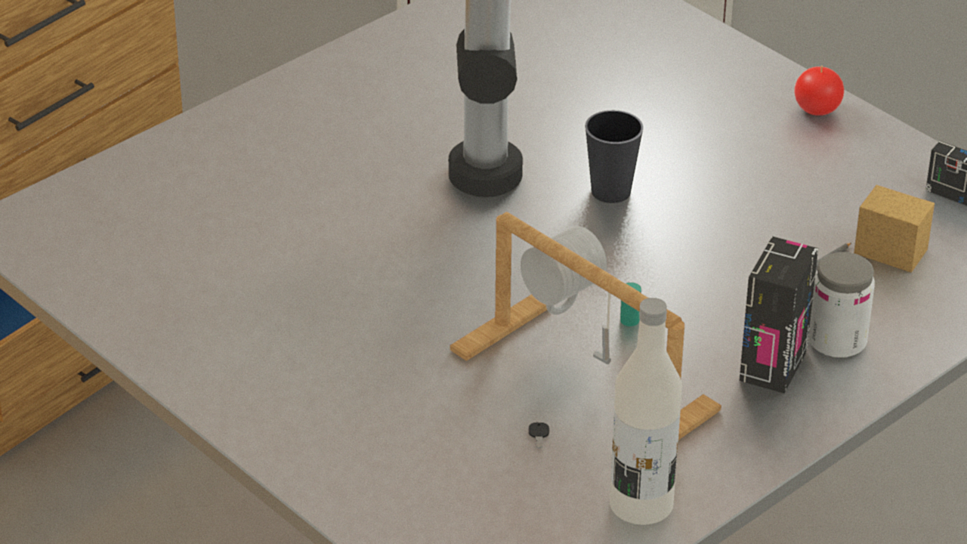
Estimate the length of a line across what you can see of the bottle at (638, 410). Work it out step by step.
Real size ≈ 7.4 cm
Edge pixels: (614, 409), (679, 412)
Apparent size = √((679 - 614)² + (412 - 409)²) = 65 px
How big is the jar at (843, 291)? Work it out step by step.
Real size ≈ 13.4 cm
Edge pixels: (836, 357), (848, 252)
Apparent size = √((848 - 836)² + (357 - 252)²) = 106 px
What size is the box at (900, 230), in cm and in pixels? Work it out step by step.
Real size ≈ 9.9 cm
Edge pixels: (858, 217), (929, 239)
Apparent size = √((929 - 858)² + (239 - 217)²) = 74 px
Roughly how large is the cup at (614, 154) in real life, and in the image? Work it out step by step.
Real size ≈ 12.7 cm
Edge pixels: (614, 109), (614, 202)
Apparent size = 202 - 109 = 93 px
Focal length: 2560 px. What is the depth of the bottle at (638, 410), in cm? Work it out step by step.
Distance = focal length · real size / apparent size = 2560 · 7.4 / 65 = 291.4 cm
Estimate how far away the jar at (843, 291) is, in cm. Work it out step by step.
Distance = focal length · real size / apparent size = 2560 · 13.4 / 106 = 323.6 cm
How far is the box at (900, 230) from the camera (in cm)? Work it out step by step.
Distance = focal length · real size / apparent size = 2560 · 9.9 / 74 = 342.5 cm
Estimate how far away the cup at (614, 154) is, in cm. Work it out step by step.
Distance = focal length · real size / apparent size = 2560 · 12.7 / 93 = 349.6 cm
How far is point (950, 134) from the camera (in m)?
5.29
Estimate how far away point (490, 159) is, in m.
3.50
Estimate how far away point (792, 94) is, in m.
3.72
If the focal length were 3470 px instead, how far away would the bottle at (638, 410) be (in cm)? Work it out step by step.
Distance = focal length · real size / apparent size = 3470 · 7.4 / 65 = 395.0 cm
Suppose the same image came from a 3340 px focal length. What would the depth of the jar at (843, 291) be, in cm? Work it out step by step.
Distance = focal length · real size / apparent size = 3340 · 13.4 / 106 = 422.2 cm
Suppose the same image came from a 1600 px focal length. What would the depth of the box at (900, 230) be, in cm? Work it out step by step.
Distance = focal length · real size / apparent size = 1600 · 9.9 / 74 = 214.1 cm
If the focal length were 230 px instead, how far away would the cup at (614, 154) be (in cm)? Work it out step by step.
Distance = focal length · real size / apparent size = 230 · 12.7 / 93 = 31.4 cm
